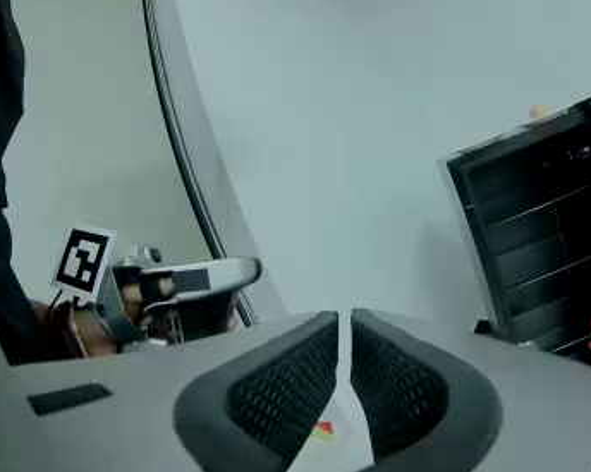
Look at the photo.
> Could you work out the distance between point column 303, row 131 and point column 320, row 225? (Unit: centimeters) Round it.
30 centimeters
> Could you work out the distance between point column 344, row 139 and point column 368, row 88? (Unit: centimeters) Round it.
39 centimeters
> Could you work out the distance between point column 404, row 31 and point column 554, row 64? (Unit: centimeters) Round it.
73 centimeters
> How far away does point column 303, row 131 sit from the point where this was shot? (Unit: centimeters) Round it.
77 centimeters
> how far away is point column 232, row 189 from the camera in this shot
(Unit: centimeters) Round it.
61 centimeters
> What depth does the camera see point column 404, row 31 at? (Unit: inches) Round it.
37 inches
